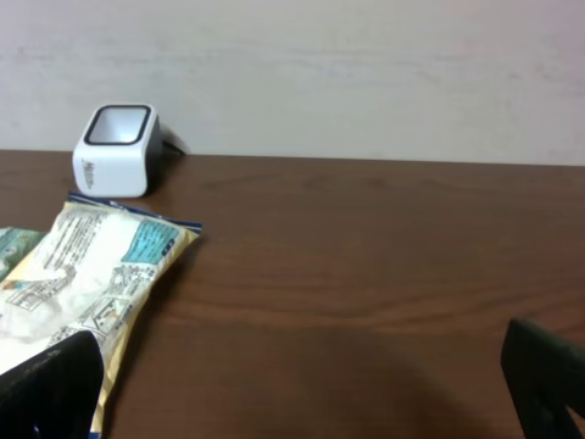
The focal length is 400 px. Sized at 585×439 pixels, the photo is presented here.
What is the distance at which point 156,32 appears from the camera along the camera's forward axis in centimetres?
52.5

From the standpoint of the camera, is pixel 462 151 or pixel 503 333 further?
pixel 462 151

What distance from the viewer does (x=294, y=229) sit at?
0.438 m

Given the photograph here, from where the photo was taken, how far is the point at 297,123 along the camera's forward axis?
58.2cm

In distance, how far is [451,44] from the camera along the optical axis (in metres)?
0.517

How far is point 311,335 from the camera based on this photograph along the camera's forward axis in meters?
0.310

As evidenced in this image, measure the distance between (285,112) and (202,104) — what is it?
121mm

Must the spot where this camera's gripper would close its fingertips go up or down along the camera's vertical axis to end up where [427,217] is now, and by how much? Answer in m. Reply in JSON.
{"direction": "up", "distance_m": 0.037}

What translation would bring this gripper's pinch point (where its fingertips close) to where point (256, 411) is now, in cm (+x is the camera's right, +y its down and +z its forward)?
(-2.3, 9.0, 16.1)

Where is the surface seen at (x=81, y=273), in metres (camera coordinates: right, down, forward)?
(-0.169, 0.043, 0.314)

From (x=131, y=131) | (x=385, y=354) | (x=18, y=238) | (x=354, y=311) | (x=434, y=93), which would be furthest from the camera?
(x=434, y=93)

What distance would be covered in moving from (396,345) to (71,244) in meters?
0.278

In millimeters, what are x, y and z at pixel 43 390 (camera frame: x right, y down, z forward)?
(-46, 32, 73)

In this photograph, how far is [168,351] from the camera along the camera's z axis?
0.972 ft

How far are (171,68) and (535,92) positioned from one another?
20.02 inches

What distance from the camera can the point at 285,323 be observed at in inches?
12.63

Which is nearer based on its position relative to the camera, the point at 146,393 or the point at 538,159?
the point at 146,393

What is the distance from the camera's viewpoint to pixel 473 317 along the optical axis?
32.8 cm

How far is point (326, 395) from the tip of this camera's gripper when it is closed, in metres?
0.191

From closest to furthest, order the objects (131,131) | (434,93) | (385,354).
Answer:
(385,354) → (131,131) → (434,93)

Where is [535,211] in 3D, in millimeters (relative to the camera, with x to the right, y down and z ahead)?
(296, -10, 477)

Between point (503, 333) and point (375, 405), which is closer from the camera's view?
point (375, 405)

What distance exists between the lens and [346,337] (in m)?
0.309

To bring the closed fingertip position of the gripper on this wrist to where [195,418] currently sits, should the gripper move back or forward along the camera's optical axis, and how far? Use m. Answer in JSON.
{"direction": "forward", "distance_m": 0.156}

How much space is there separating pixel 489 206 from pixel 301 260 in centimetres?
25.7

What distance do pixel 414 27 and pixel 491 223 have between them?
0.269m

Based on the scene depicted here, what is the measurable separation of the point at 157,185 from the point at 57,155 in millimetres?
209
